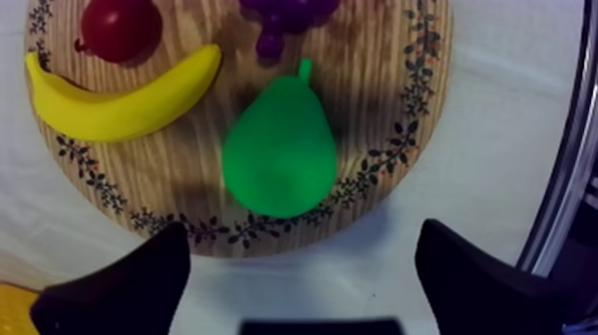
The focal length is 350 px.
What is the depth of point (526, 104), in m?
0.233
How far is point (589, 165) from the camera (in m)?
0.248
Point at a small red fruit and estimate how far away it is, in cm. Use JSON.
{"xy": [120, 27], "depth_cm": 18.0}
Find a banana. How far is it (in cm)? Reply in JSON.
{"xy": [125, 103], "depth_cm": 20.3}
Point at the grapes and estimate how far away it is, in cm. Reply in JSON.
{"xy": [285, 18], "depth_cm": 18.2}
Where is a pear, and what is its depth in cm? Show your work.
Pixel: (278, 155)
Edges: (259, 94), (296, 215)
Apparent span = √((296 − 259)² + (215 − 94)²) = 127 px
Physical span ≈ 7.8 cm
Distance from the camera = focal length × physical span ÷ apparent span = 350 × 7.8 ÷ 127 = 21.5 cm
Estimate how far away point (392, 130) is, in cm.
23.4
